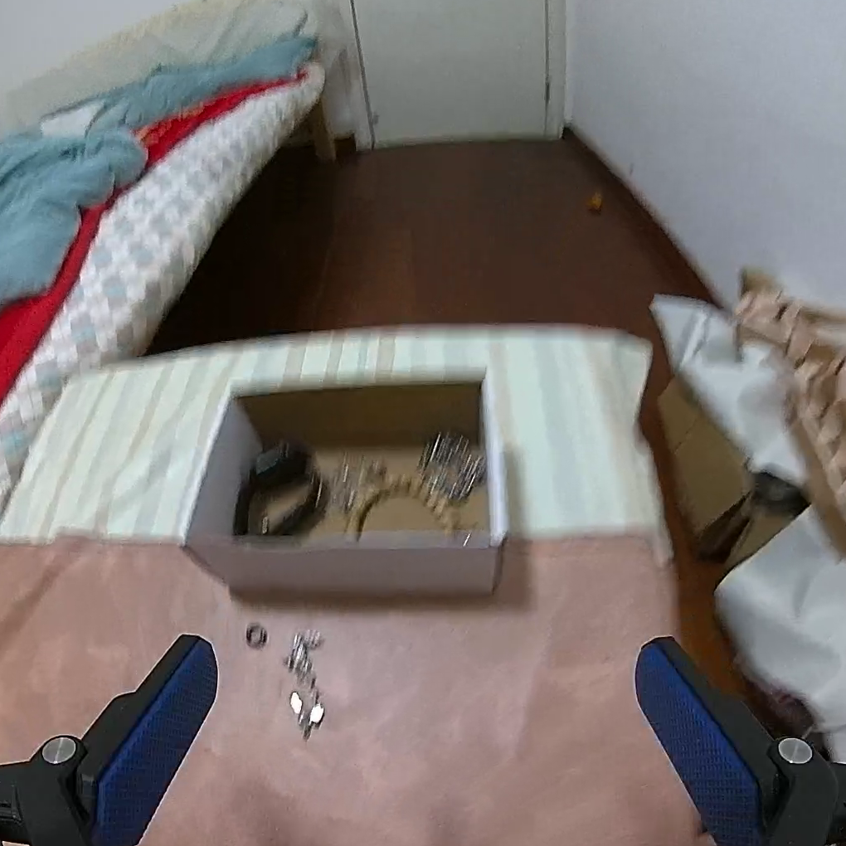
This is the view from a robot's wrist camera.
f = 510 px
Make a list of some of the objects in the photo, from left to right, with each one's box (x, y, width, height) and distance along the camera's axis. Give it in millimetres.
1. white cardboard box: [185, 372, 323, 224], 351 mm
2. black wristband: [234, 442, 90, 95], 347 mm
3. silver jewelry: [284, 630, 42, 110], 282 mm
4. silver jewelry: [328, 458, 59, 58], 364 mm
5. silver jewelry: [419, 432, 66, 73], 362 mm
6. brown cardboard box: [658, 377, 144, 193], 653 mm

